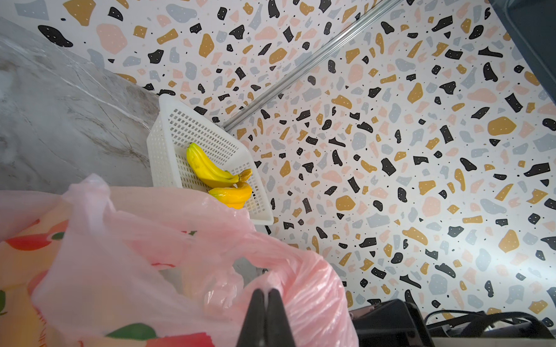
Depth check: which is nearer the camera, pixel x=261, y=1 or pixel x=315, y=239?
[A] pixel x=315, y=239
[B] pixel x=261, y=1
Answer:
[B]
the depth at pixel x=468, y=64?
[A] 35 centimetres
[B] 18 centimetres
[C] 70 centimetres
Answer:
[C]
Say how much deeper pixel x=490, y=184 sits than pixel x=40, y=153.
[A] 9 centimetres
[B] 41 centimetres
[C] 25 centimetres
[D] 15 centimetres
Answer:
[B]
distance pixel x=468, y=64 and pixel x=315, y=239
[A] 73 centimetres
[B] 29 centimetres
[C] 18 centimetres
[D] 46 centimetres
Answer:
[A]
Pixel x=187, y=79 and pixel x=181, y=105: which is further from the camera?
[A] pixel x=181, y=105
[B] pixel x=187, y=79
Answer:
[B]
